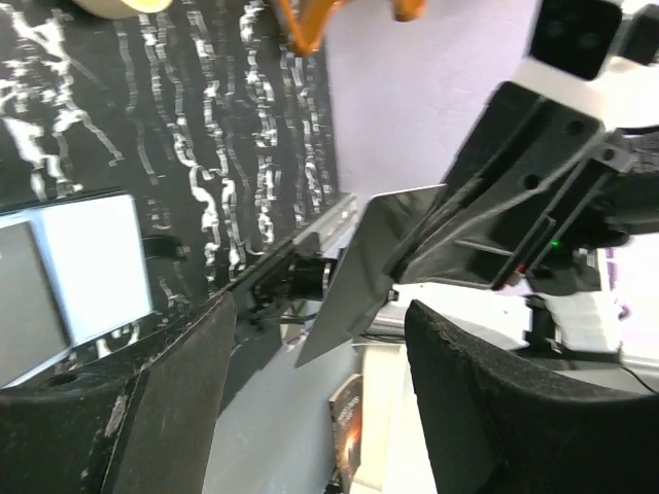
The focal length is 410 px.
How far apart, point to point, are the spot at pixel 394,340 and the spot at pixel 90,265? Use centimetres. 69.3 centimetres
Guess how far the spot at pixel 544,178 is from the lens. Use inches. 7.5 inches
